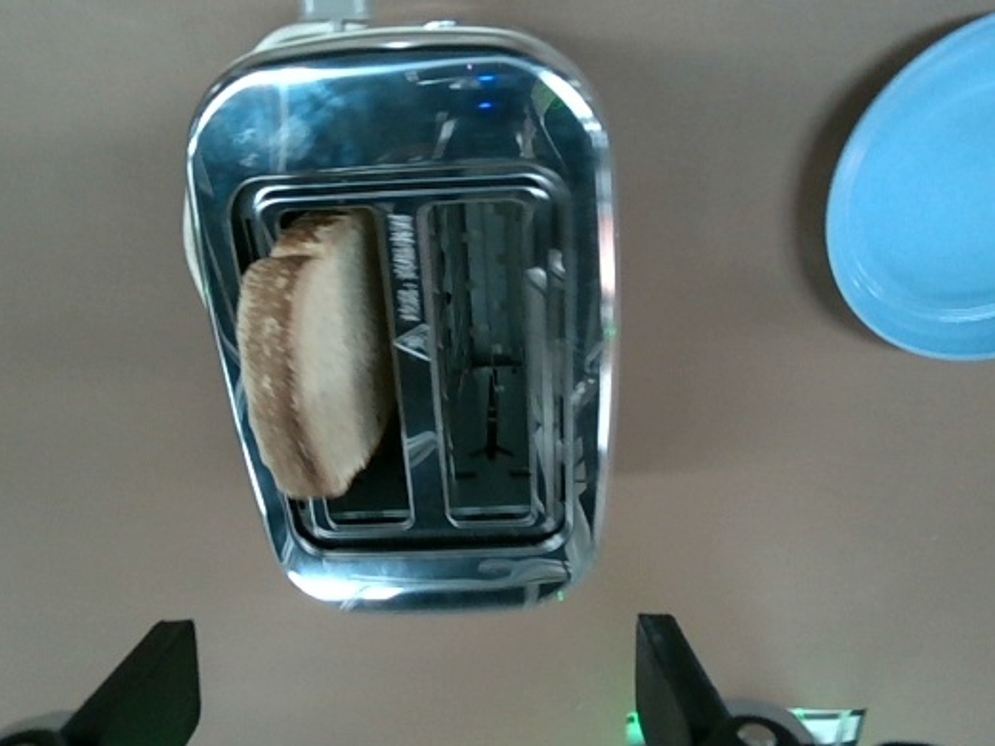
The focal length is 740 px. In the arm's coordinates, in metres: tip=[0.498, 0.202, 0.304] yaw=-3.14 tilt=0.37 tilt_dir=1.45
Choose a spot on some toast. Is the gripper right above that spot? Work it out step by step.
Toast: at (314, 348)
Where the gripper would land: (458, 348)
Offset right in the image ≈ -0.047 m
Offset up in the image ≈ 0.018 m
Image right, in the arm's axes = (cos(yaw), sin(yaw)) = (cos(-3.14), sin(-3.14)) = (-1.000, -0.002)
Image up, in the arm's axes = (-sin(yaw), cos(yaw)) = (0.002, -1.000)
Move = offset right × image right + offset up × image up = -0.047 × (-1.000, -0.002) + 0.018 × (0.002, -1.000) = (0.047, -0.018) m
Target = tip + move = (0.498, 0.202) + (0.047, -0.018) = (0.545, 0.184) m
Distance to move = √(0.047² + (-0.018)²) = 0.050 m
Lined up (within 0.02 m)? 0.050 ≥ 0.02, so no
